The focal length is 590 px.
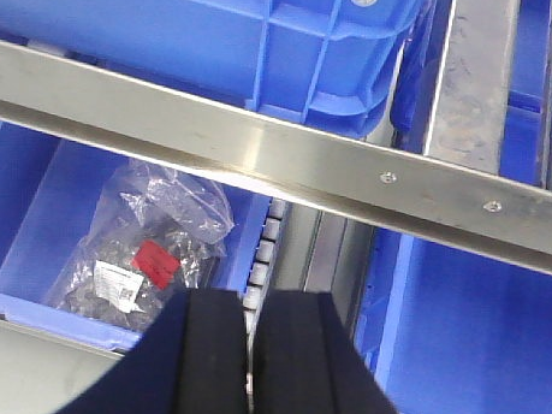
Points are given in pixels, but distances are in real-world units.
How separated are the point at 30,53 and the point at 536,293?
782 millimetres

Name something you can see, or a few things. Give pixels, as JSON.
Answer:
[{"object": "clear bag", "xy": [148, 252]}]

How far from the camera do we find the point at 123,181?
804 mm

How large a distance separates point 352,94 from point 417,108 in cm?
5.8

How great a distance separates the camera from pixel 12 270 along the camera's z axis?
2.639ft

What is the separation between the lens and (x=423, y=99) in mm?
338

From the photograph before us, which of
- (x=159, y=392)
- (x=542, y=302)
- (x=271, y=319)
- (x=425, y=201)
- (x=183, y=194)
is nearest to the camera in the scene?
(x=159, y=392)

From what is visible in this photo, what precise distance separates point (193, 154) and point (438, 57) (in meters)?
0.160

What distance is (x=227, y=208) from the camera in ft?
2.576

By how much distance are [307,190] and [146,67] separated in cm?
13.1

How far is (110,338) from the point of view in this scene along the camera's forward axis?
25.33 inches

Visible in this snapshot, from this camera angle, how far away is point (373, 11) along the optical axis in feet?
0.817

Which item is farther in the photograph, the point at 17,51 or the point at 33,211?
the point at 33,211

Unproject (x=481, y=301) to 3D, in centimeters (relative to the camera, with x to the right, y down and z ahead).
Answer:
(29.0, 13.4, 86.8)

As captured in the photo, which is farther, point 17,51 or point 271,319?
point 17,51

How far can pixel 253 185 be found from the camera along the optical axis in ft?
1.315

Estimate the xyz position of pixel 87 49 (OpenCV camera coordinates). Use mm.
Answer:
(-104, -87, 321)

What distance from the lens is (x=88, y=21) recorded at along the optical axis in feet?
0.973
